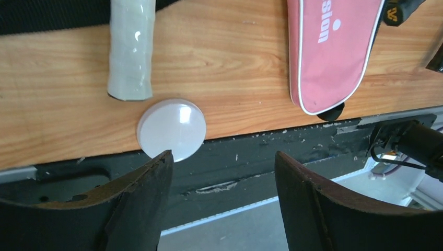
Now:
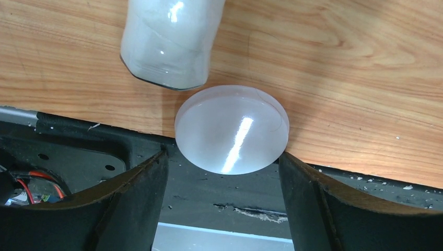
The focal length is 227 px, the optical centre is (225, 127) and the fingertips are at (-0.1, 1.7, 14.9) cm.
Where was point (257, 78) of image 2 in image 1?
[175, 92]
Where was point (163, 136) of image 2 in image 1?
[131, 150]
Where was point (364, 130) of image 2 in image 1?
[242, 104]
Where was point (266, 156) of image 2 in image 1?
[198, 138]
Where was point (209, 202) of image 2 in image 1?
[176, 193]
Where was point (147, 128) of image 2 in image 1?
[119, 148]
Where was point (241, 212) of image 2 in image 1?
[201, 192]
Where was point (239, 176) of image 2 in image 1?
[188, 162]
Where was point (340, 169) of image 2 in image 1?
[244, 133]
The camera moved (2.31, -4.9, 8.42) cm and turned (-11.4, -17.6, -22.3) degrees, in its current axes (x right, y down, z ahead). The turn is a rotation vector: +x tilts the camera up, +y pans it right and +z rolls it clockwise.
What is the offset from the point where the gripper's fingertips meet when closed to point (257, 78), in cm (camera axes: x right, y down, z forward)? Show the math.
Match in image 1: (175, 92)
Lens distortion: small
Corrected for the turn = (175, 92) rotated by (11.4, 17.6, 22.3) degrees = (270, 41)
Disparity in y = 41 − 78 = -37 px
Pixels from centre = 41 − 127 = -86 px
Depth = (focal length × move down − pixels from centre × move ahead) ÷ disparity = (227 × (-4.9) − (-86) × 8.42) ÷ (-37) = (-1112.3 − (-724.12)) ÷ (-37) = -388.18 ÷ (-37) = 10.5 cm
Right of the camera = (x − centre x) × depth ÷ focal length = (257 − 225) × 10.5 ÷ 227 = 1.5 cm
Down from the camera = (y − centre y) × depth ÷ focal length = (78 − 127) × 10.5 ÷ 227 = -2.3 cm
Offset = (right, down, depth) − fingertips = (1.5, -2.3, 10.5) − (-0.1, 1.7, 14.9) = (1.6, -4.0, -4.4) cm
Between the fingers? no
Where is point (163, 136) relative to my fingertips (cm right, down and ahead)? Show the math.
Match in image 1: (131, 150)
Lens distortion: small
Corrected for the turn = (131, 150) rotated by (11.4, 17.6, 22.3) degrees = (210, 83)
Disparity in y = 83 − 136 = -53 px
Pixels from centre = 83 − 127 = -44 px
Depth = (focal length × move down − pixels from centre × move ahead) ÷ disparity = (227 × (-4.9) − (-44) × 8.42) ÷ (-53) = (-1112.3 − (-370.48)) ÷ (-53) = -741.82 ÷ (-53) = 14.0 cm
Right of the camera = (x − centre x) × depth ÷ focal length = (163 − 225) × 14.0 ÷ 227 = -3.8 cm
Down from the camera = (y − centre y) × depth ÷ focal length = (136 − 127) × 14.0 ÷ 227 = 0.6 cm
Offset = (right, down, depth) − fingertips = (-3.8, 0.6, 14.0) − (-0.1, 1.7, 14.9) = (-3.7, -1.1, -0.9) cm
Between the fingers? maybe
